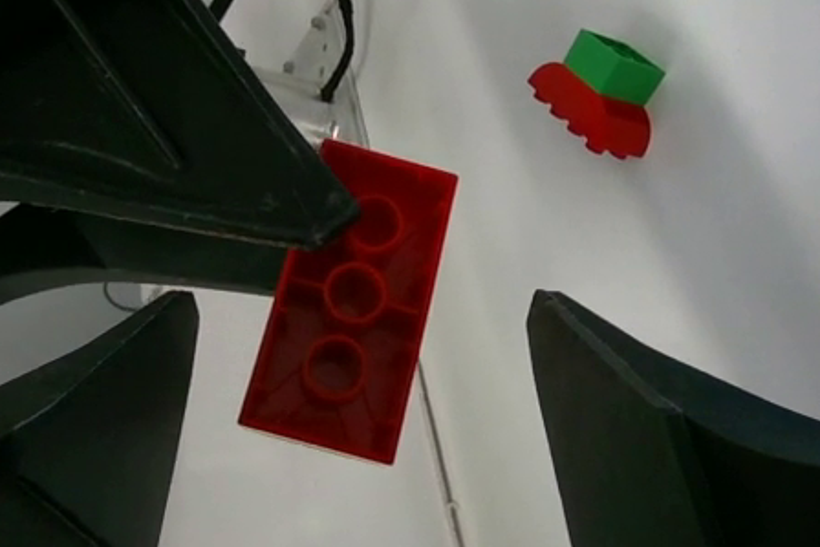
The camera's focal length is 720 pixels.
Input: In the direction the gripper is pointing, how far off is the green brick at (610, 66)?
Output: Looks like 17.7 centimeters.
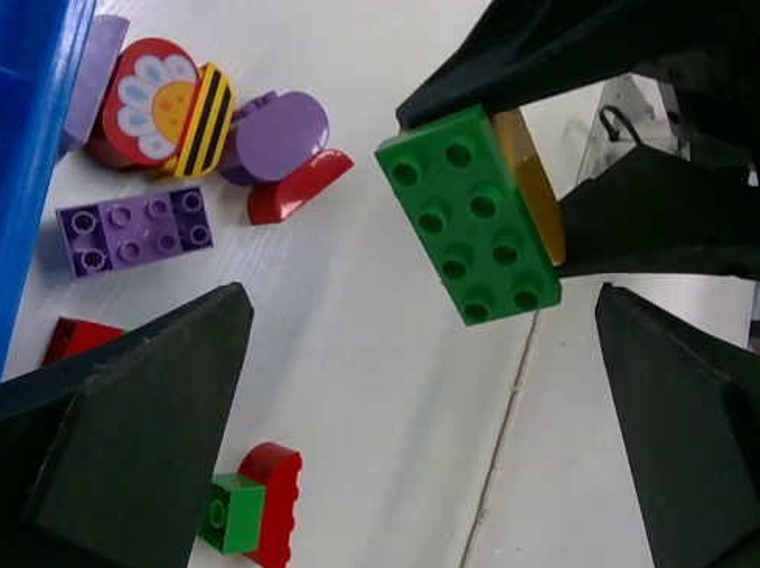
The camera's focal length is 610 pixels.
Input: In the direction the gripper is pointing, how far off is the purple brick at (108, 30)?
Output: Looks like 16.3 centimeters.
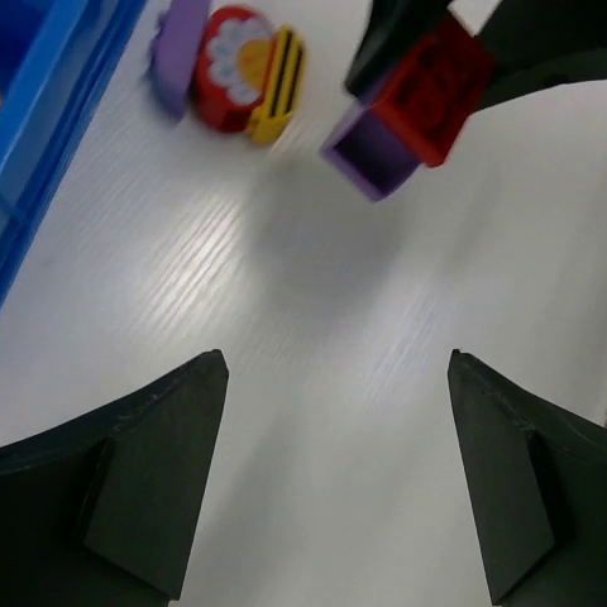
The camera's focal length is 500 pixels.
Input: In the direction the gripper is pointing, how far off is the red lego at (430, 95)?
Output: Looks like 9.5 centimeters.
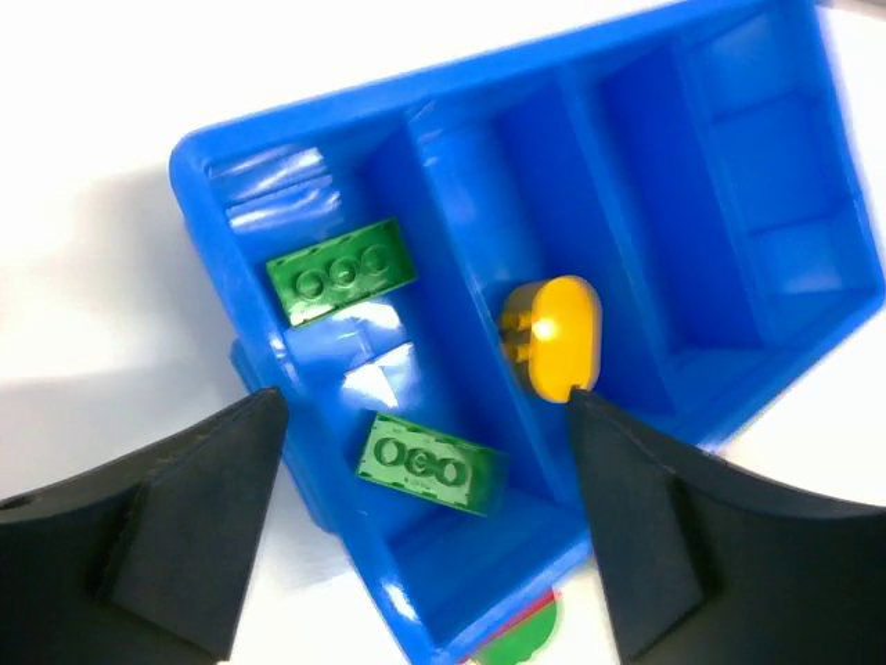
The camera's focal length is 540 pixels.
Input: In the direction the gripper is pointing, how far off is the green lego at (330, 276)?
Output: Looks like 9.3 centimeters.
